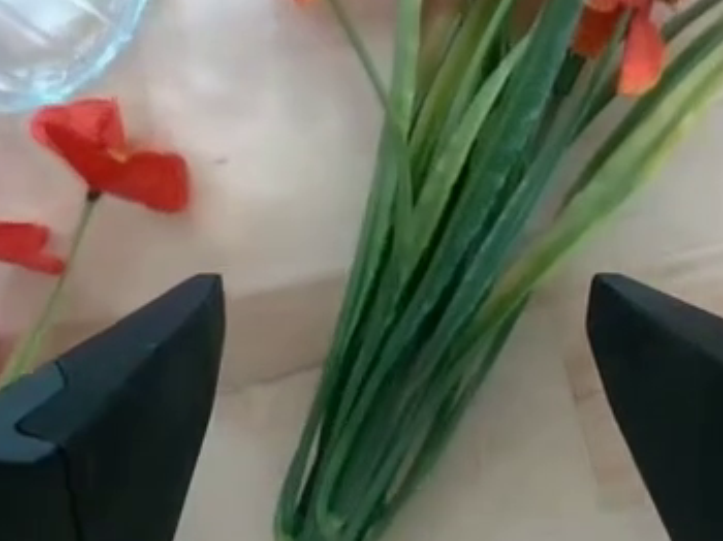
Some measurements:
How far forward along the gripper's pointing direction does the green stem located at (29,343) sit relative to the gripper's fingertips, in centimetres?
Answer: Roughly 4.8 cm ahead of the tips.
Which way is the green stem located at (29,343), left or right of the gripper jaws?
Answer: Confirmed: left.
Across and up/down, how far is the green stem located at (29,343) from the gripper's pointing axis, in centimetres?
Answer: The gripper should go 9.3 cm to the left and 3.9 cm down.
